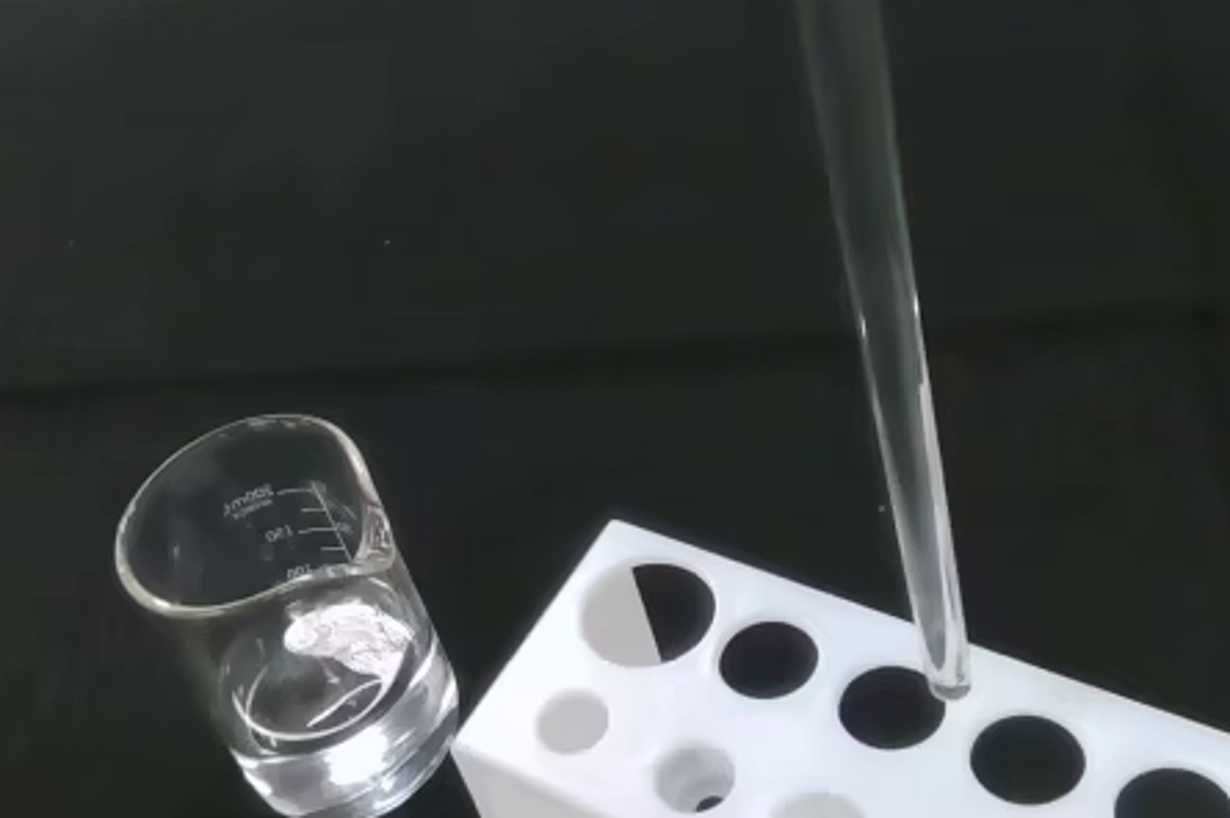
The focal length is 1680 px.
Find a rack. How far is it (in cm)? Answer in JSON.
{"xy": [863, 788], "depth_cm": 34.1}
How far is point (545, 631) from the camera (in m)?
0.390
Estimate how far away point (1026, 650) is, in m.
0.458
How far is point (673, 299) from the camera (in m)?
0.603
